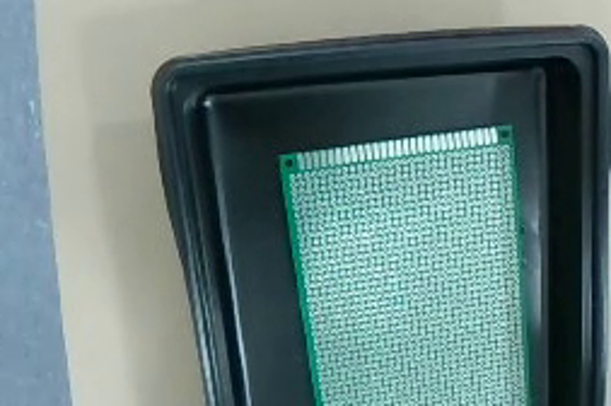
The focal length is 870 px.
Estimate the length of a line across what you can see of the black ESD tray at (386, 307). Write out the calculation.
Real size ~ 13.1 cm
Opposite edges: (197, 330), (604, 282)
Size in the image = sqrt((604 - 197)**2 + (330 - 282)**2) = 410 px
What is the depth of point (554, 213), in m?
0.288
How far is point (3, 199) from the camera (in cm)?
112.6
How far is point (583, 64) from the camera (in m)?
0.250
